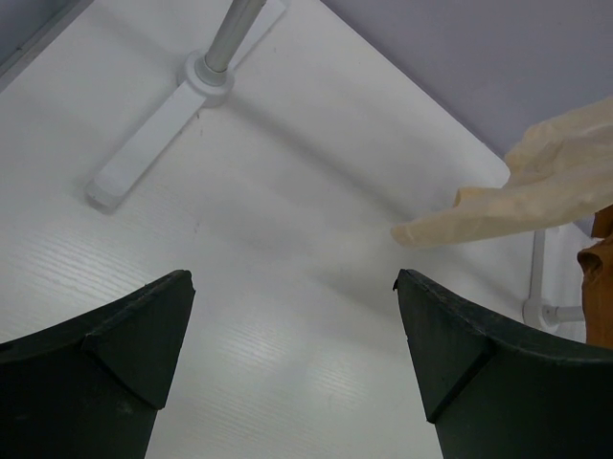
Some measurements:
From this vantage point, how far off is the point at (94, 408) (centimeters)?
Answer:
8.2 centimeters.
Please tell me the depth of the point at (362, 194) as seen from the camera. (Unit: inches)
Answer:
20.1 inches.
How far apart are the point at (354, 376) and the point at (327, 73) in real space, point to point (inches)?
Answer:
16.0 inches.
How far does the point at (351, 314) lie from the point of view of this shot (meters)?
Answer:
0.459 meters.
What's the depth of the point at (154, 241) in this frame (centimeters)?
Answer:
36.6 centimeters.
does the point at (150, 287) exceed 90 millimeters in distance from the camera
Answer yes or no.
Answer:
Yes.
